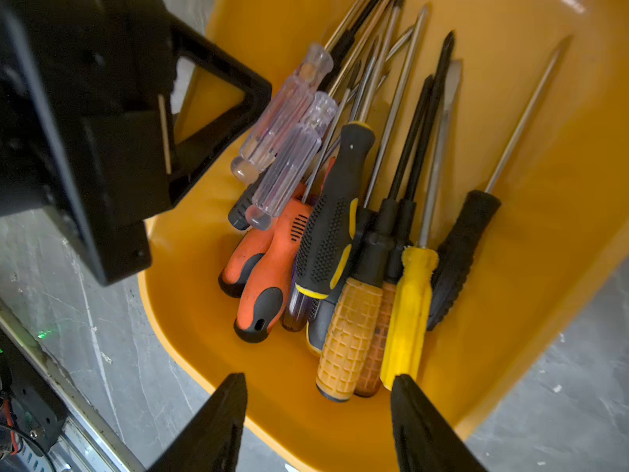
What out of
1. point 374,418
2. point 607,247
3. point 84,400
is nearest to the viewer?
point 607,247

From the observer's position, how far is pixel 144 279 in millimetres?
134

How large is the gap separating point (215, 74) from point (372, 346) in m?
0.138

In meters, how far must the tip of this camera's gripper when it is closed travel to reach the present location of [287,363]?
0.067

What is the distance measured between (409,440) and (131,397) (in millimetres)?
275

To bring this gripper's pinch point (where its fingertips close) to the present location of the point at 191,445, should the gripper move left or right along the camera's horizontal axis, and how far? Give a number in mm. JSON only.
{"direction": "left", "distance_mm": 28}

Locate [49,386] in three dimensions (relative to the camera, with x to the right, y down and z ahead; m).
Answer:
(-0.281, 0.149, 0.273)

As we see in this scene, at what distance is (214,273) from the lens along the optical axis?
0.169m

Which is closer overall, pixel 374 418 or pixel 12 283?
pixel 374 418

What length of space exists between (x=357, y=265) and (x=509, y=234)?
71 millimetres

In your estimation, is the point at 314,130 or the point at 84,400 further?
the point at 84,400

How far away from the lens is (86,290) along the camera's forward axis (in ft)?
0.796

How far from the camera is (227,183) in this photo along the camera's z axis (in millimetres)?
155

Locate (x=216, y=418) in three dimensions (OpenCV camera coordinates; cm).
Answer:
(-2.7, 4.7, 7.2)

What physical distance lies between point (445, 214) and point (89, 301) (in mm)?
308

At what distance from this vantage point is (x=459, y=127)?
0.143 metres

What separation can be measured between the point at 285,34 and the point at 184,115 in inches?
2.81

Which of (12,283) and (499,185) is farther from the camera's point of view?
(12,283)

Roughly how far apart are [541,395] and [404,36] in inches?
7.78

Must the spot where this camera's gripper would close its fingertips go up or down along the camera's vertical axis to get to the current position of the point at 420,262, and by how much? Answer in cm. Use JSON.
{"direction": "up", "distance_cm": 3.8}

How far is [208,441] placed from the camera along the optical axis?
0.068 meters

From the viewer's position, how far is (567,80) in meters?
0.127

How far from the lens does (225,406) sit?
78mm

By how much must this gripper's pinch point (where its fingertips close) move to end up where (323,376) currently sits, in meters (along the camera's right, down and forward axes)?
(0.006, 0.012, 0.031)

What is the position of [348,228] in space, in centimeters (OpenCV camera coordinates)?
(1.6, -0.3, 12.8)

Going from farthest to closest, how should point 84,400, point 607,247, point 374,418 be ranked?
point 84,400, point 374,418, point 607,247

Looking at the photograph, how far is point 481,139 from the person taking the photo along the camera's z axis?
140mm
